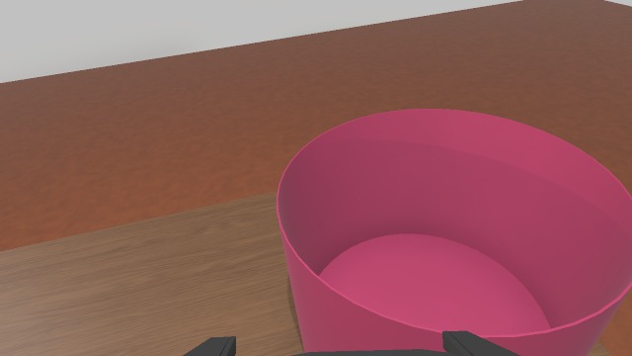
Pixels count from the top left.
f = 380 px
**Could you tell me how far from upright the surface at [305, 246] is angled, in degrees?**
0 deg

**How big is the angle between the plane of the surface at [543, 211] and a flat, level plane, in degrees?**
90 deg

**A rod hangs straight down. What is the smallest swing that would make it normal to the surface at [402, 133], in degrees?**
90 deg

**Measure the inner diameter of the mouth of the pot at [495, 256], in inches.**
9.3 inches

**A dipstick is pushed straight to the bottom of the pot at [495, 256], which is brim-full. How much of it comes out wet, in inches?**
6.6 inches

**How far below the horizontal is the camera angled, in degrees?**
36 deg

